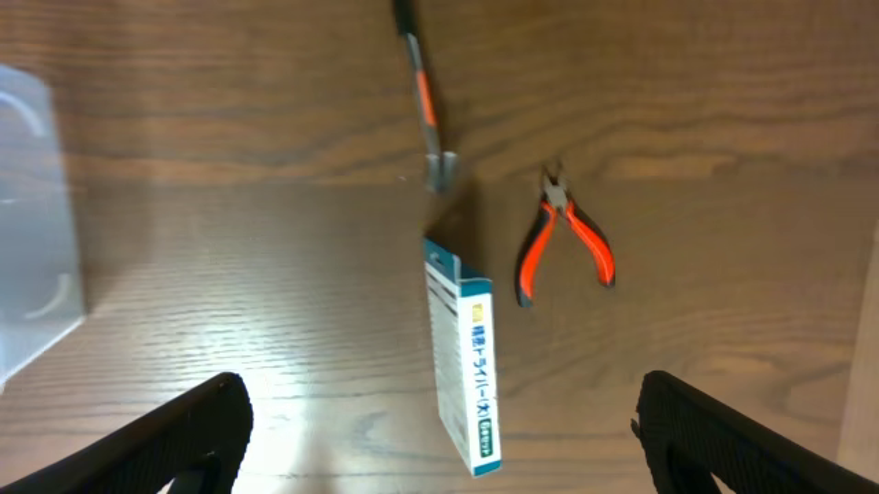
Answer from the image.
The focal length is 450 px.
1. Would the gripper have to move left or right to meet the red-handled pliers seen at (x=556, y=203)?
right
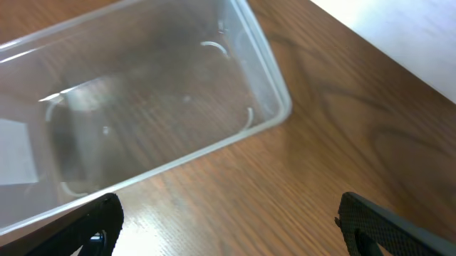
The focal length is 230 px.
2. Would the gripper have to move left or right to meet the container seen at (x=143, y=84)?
left
